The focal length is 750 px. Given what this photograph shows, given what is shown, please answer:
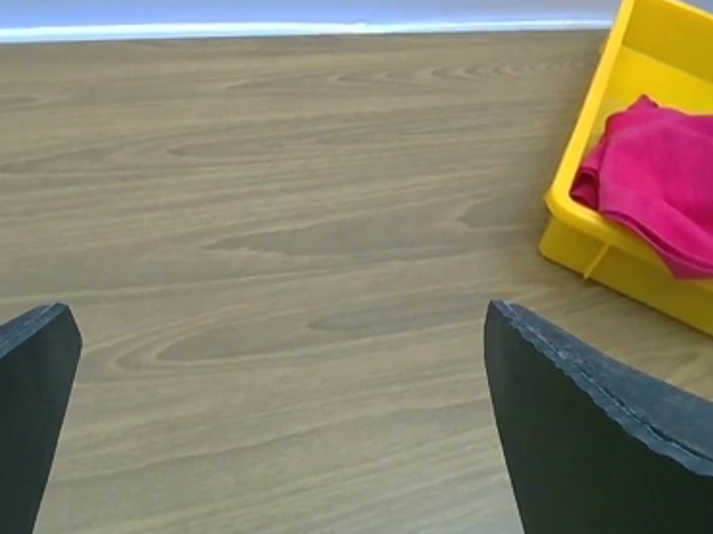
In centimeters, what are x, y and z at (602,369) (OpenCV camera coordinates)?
(3.4, 1.4, 10.7)

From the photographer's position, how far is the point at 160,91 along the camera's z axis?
579mm

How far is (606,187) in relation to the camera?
514 millimetres

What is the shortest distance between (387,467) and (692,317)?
25.3 centimetres

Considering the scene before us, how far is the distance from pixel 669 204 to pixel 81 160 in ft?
1.34

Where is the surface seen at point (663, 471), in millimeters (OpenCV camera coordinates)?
(31, 21, 79)

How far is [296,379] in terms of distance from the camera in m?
0.45

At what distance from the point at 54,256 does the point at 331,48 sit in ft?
1.07

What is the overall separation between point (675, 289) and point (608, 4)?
41.3 centimetres

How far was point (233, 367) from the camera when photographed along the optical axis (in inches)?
17.30

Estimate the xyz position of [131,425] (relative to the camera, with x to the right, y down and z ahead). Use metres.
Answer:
(-0.122, 0.086, 0.403)

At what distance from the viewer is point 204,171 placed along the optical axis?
534 mm

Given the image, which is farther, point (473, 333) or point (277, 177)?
point (277, 177)

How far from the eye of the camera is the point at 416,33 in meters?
0.71

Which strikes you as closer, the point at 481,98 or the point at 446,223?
the point at 446,223

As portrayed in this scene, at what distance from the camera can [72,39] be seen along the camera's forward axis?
0.60 m

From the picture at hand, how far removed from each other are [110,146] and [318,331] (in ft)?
0.68

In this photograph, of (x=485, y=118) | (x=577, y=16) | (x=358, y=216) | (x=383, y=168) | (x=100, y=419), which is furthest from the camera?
(x=577, y=16)

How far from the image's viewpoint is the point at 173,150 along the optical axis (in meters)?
0.54

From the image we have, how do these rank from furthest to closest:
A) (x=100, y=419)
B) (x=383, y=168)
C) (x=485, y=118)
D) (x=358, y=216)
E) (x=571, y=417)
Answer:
(x=485, y=118) → (x=383, y=168) → (x=358, y=216) → (x=100, y=419) → (x=571, y=417)

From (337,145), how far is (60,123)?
208mm

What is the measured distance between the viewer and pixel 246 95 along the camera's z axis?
599 mm

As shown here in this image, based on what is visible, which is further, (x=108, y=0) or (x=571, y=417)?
(x=108, y=0)
